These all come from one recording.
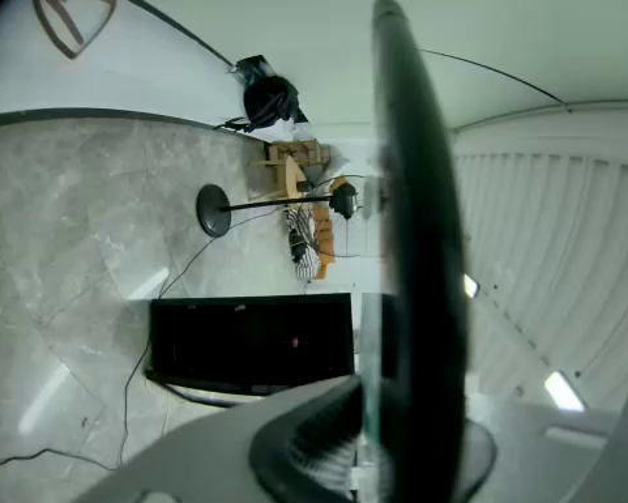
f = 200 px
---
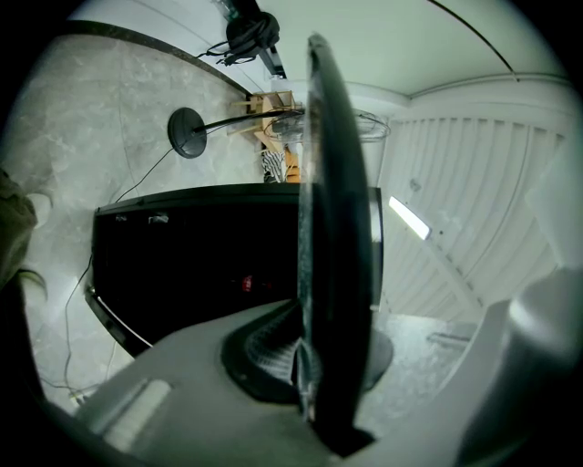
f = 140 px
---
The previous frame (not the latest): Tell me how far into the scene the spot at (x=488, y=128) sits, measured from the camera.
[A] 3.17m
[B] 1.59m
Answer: [B] 1.59m
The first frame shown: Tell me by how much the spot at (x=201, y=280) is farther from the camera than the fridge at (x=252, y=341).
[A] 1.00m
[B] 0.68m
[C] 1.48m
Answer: [B] 0.68m
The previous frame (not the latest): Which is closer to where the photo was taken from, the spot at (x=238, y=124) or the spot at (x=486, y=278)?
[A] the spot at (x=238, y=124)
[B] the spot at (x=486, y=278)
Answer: [A] the spot at (x=238, y=124)
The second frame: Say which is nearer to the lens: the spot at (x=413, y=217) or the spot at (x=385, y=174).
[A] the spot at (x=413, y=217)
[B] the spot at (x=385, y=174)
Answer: [A] the spot at (x=413, y=217)
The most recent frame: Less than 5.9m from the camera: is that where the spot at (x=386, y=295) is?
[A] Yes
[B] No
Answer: [A] Yes
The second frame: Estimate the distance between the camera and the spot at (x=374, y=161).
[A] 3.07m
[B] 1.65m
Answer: [A] 3.07m
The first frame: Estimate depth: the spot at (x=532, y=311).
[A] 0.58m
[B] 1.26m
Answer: [B] 1.26m
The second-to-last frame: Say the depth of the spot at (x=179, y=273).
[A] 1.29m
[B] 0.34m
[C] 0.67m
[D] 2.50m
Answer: [A] 1.29m
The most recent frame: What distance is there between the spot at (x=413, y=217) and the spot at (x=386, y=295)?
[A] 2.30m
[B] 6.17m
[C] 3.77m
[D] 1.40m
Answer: [A] 2.30m
